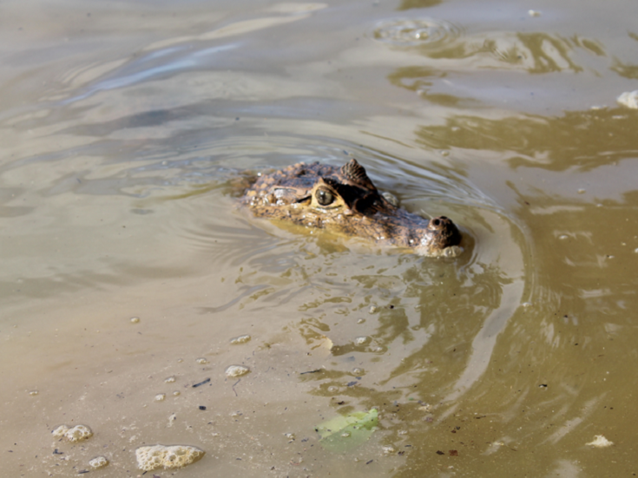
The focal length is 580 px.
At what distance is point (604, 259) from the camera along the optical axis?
434 cm

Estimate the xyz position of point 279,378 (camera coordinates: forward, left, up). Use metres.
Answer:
(3.68, 0.24, -0.88)

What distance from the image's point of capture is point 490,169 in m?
5.56

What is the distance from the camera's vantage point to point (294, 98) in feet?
22.8

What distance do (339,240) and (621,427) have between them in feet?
8.53

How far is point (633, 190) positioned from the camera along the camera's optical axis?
5012 mm

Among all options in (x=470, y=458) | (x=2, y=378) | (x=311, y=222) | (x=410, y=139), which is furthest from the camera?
(x=410, y=139)

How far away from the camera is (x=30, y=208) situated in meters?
5.57

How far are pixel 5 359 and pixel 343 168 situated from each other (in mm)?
2908

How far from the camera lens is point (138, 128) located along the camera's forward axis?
6625 millimetres

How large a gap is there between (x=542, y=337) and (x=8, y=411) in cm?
337

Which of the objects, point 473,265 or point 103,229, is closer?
point 473,265

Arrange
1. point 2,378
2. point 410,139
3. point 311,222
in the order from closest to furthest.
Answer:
1. point 2,378
2. point 311,222
3. point 410,139

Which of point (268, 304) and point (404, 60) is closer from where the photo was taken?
point (268, 304)

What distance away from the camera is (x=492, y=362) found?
3.65 metres

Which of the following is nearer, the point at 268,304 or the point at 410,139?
the point at 268,304

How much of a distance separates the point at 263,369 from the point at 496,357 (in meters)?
1.49

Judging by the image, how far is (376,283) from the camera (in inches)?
176

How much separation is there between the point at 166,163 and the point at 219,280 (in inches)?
79.8

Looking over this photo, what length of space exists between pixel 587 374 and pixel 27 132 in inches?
240

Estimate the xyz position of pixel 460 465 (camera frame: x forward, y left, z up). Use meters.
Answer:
(3.01, -0.73, -1.17)

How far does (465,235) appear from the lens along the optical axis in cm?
482

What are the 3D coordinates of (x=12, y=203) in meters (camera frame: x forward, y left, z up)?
(5.64, 2.91, 0.34)
